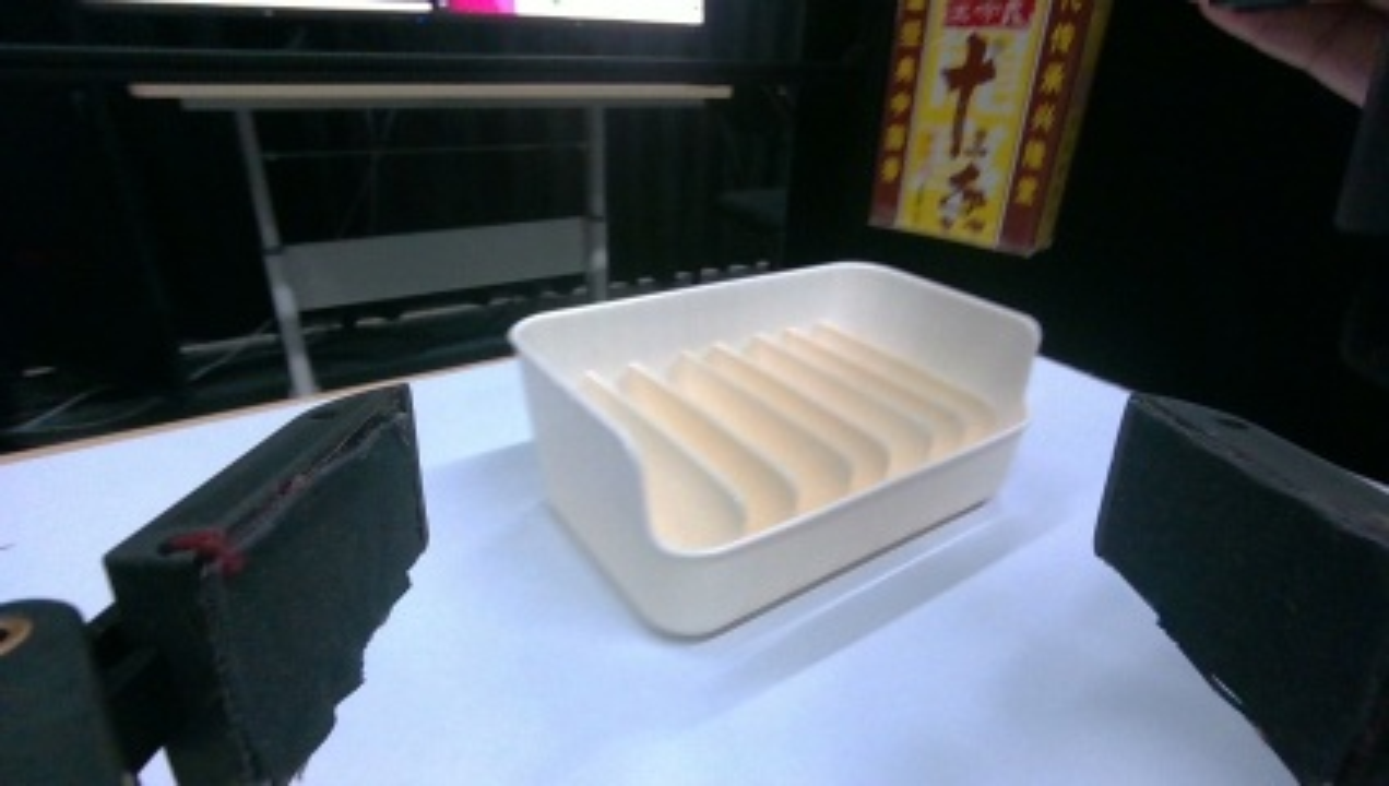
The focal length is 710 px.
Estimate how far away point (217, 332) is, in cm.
184.6
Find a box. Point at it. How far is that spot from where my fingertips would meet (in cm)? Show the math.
Where the fingertips would meet: at (755, 441), depth ≈ 11.4 cm
Box: at (778, 414), depth ≈ 31.6 cm
Ahead = object depth − fingertip depth = 31.6 − 11.4 = 20.2 cm
Right of the fingertips ≈ 2.7 cm
Down from the fingertips ≈ 0.1 cm
Distance = √(ahead² + right² + down²) = √(20.2² + 2.7² + 0.1²) = 20.4 cm
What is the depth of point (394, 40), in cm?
148.8
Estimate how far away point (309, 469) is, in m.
0.069
